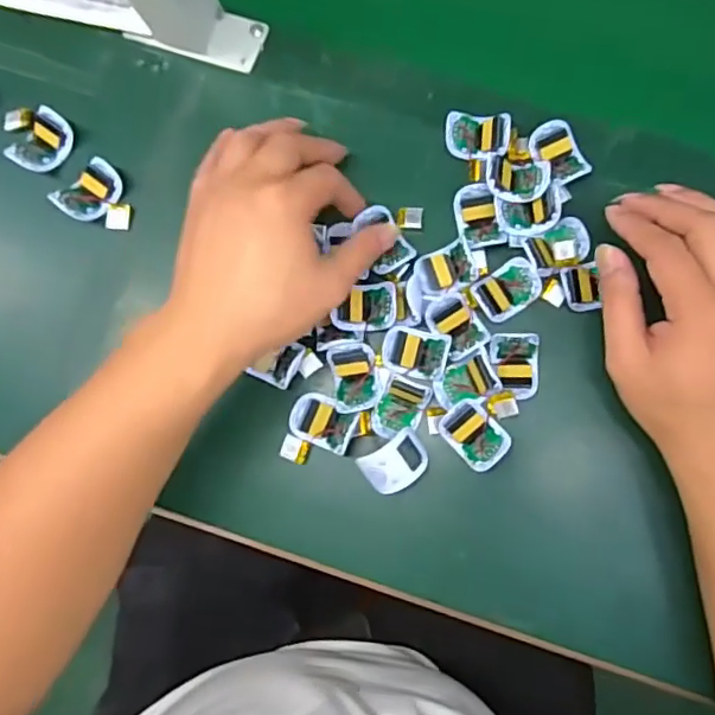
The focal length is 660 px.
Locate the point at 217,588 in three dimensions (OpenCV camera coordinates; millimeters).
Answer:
(-111, 190, 578)

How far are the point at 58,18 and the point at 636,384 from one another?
475 millimetres

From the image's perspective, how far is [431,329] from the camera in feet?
1.393

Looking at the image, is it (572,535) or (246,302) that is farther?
(572,535)

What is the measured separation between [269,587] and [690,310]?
0.422m

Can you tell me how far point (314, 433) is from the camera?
430 millimetres

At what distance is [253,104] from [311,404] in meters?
0.215

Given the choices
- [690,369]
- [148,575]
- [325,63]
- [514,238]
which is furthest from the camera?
[148,575]

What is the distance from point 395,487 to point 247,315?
144 millimetres

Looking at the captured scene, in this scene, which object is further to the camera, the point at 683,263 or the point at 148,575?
the point at 148,575

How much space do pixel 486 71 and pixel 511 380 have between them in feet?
1.243

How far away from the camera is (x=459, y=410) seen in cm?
41.0

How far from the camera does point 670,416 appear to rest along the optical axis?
1.105ft

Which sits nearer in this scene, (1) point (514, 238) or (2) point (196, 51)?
(1) point (514, 238)

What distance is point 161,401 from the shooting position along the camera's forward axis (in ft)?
1.114

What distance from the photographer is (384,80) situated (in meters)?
0.460

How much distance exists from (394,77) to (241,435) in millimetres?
271

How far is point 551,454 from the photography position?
1.581 feet

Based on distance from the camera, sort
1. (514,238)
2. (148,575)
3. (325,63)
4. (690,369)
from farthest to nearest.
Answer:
(148,575), (325,63), (514,238), (690,369)

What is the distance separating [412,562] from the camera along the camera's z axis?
50.4cm

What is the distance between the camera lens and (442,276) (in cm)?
42.8

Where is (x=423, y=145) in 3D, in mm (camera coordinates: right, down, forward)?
(47, -146, 449)

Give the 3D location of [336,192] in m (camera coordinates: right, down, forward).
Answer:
(-0.011, -0.099, 0.398)
